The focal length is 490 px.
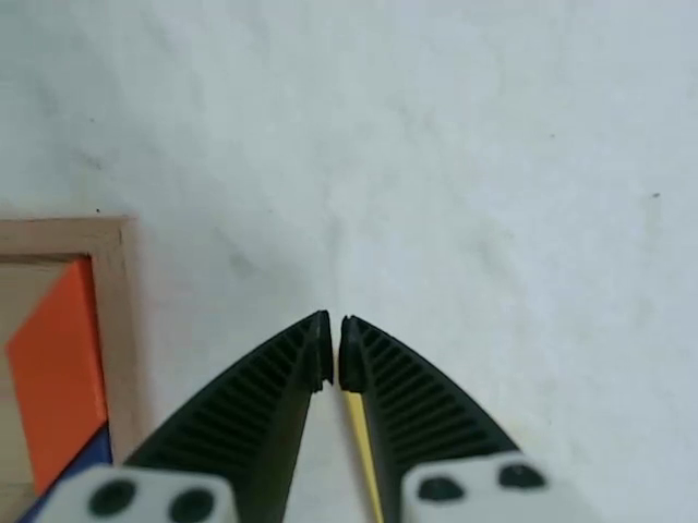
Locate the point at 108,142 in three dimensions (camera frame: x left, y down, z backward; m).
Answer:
(0.071, -0.033, -0.138)

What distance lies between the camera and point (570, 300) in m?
0.146

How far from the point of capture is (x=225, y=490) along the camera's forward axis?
0.239 feet

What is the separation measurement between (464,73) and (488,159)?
2.4 cm

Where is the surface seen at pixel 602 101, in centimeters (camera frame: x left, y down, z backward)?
(-6.6, -4.4, -13.6)

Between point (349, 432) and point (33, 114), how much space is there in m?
0.129

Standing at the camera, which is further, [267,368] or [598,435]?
[598,435]

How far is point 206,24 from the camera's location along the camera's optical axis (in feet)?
0.433

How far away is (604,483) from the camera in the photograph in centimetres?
15.7

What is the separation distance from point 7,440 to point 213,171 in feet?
0.346

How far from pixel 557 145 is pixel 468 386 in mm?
75

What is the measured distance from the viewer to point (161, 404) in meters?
0.151

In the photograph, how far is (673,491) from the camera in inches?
6.20

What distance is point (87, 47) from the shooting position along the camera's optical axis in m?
0.133

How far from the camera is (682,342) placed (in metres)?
0.149

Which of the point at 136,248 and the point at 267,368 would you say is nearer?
the point at 267,368

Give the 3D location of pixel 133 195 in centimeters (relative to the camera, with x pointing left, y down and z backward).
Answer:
(6.5, -1.9, -14.0)

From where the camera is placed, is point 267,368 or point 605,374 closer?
point 267,368

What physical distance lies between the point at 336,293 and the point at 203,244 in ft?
0.135

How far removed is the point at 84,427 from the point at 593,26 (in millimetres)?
186

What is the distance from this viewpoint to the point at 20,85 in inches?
5.29
